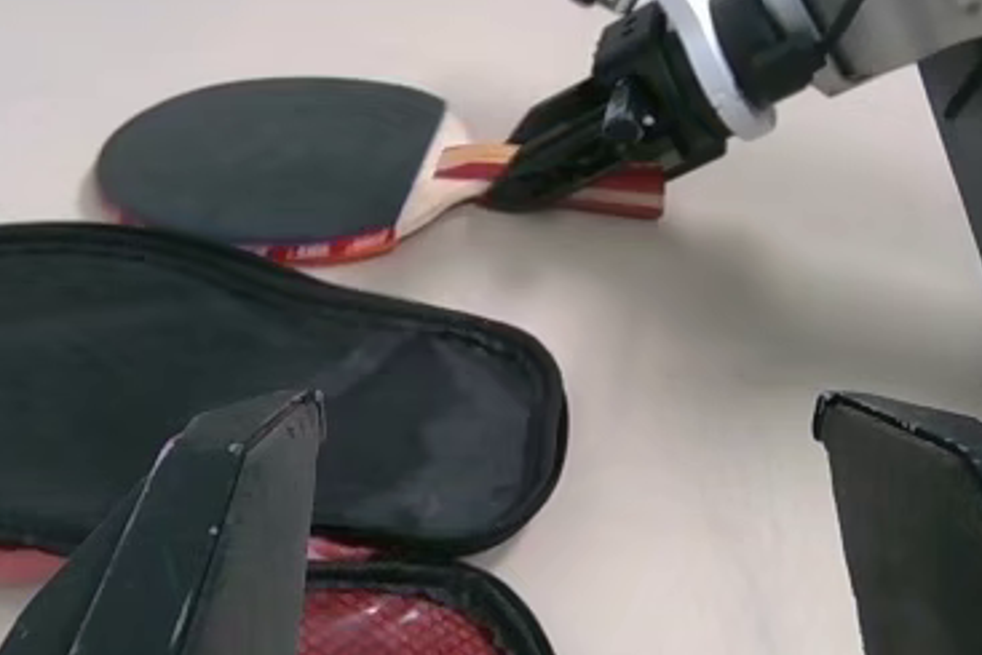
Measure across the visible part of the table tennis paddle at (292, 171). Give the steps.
Physical size: about 17.4 cm
Endpoints: (97, 171), (501, 171)
Size in the image = 501 - 97 = 404 px
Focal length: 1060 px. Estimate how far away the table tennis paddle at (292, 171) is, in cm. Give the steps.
Distance = focal length * physical size / size in the image = 1060 * 17.4 / 404 = 45.7 cm
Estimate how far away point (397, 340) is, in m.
0.350
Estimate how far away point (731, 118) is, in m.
0.384
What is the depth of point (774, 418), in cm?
34.2
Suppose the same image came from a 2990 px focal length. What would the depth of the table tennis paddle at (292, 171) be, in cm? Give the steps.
Distance = focal length * physical size / size in the image = 2990 * 17.4 / 404 = 128.8 cm
